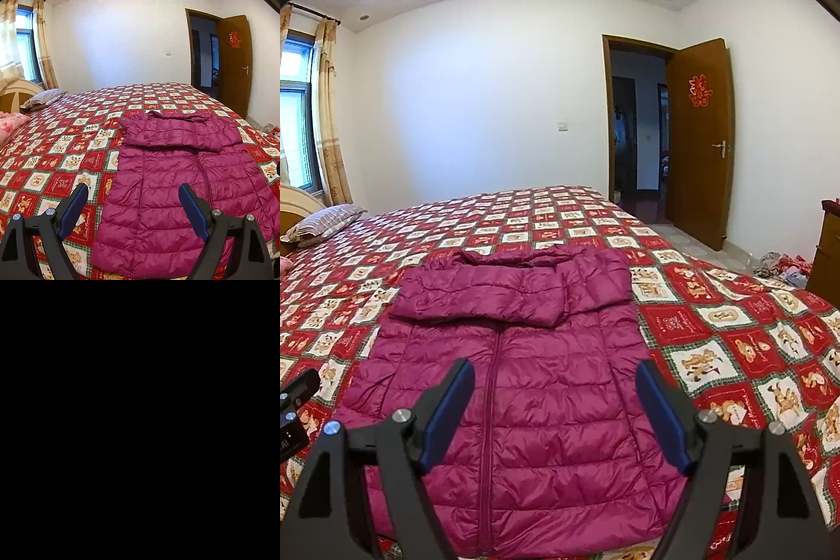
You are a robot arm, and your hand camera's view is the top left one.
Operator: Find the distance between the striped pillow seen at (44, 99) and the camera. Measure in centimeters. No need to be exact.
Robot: Maybe 117 centimeters.
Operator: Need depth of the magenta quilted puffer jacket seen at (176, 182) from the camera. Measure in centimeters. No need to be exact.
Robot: 28 centimeters from the camera.
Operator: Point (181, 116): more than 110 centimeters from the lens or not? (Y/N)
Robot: N
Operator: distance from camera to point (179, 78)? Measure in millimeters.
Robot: Depth: 2301 millimeters.
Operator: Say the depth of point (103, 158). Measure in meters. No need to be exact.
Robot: About 0.39 meters from the camera.
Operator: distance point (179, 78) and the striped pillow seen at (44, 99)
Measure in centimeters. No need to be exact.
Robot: 228 centimeters or so.
